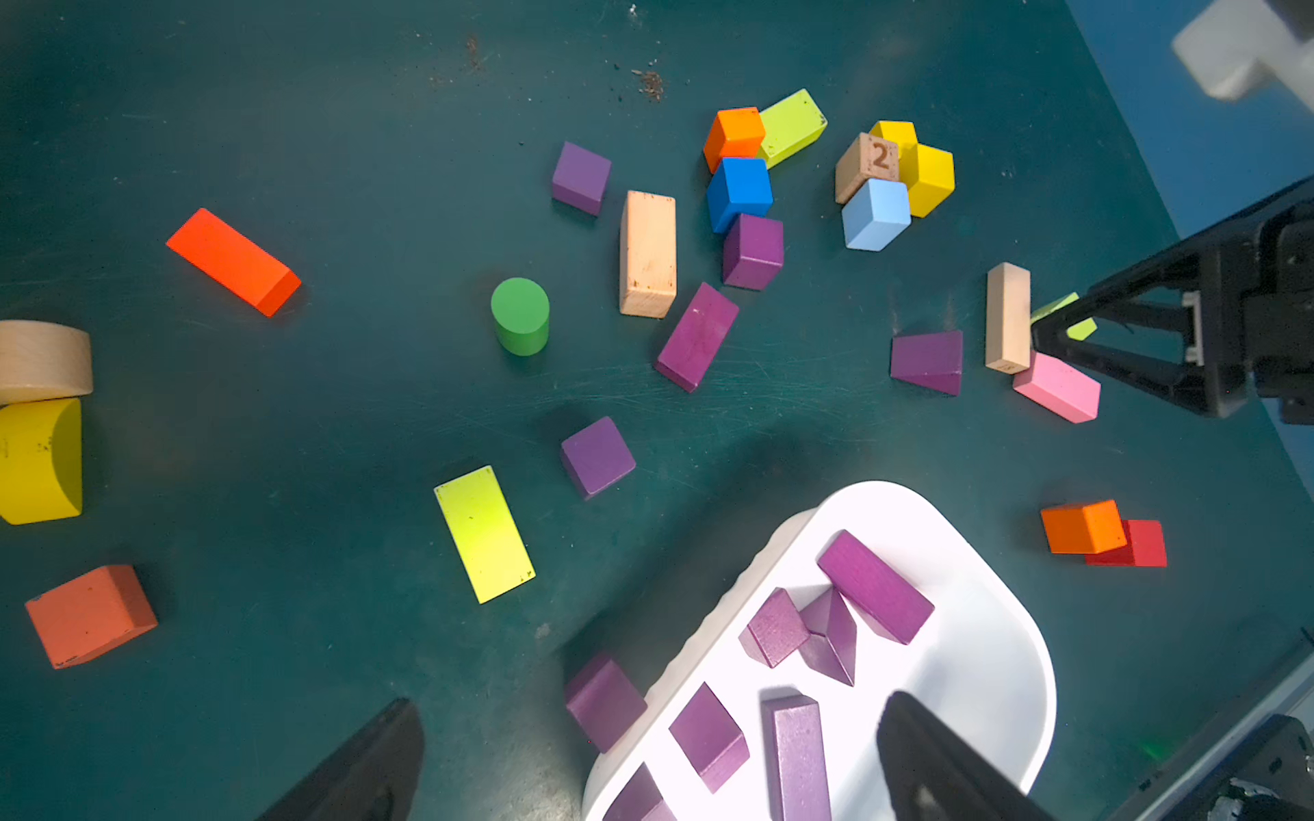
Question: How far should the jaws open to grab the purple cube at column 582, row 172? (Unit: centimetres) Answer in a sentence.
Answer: The breadth of the purple cube at column 582, row 172 is about 3.1cm.

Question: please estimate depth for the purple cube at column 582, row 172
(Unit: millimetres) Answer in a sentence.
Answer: From where the picture was taken, the purple cube at column 582, row 172 is about 274mm away.

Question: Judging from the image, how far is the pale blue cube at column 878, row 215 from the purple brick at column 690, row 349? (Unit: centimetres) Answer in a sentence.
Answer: The direct distance between the pale blue cube at column 878, row 215 and the purple brick at column 690, row 349 works out to 15.6cm.

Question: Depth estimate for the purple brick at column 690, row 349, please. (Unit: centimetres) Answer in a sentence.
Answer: The purple brick at column 690, row 349 lies at roughly 27.4cm from the camera.

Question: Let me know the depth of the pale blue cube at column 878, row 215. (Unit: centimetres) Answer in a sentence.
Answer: In camera coordinates, the pale blue cube at column 878, row 215 has a depth of 30.2cm.

